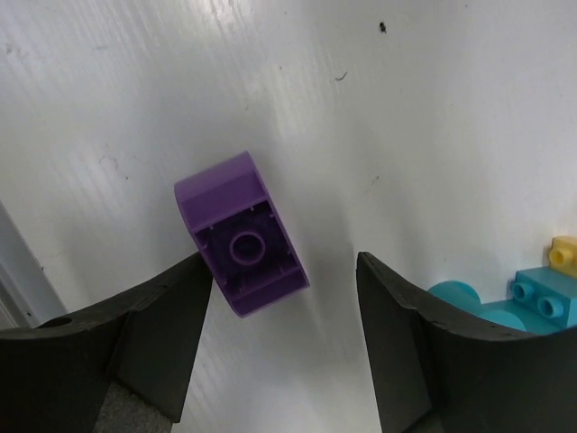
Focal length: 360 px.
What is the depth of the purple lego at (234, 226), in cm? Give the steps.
Real size ≈ 5.7 cm
Opposite edges: (208, 169), (270, 302)
Apparent size = √((270 - 208)² + (302 - 169)²) = 147 px
Depth = focal length · real size / apparent size = 360 · 5.7 / 147 = 14.0 cm
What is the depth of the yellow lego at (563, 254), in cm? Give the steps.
Real size ≈ 1.8 cm
Opposite edges: (563, 236), (563, 272)
Apparent size = 272 - 236 = 36 px
Depth = focal length · real size / apparent size = 360 · 1.8 / 36 = 18.0 cm
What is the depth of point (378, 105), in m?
0.148
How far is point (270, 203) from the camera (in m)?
0.123
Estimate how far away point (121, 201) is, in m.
0.139
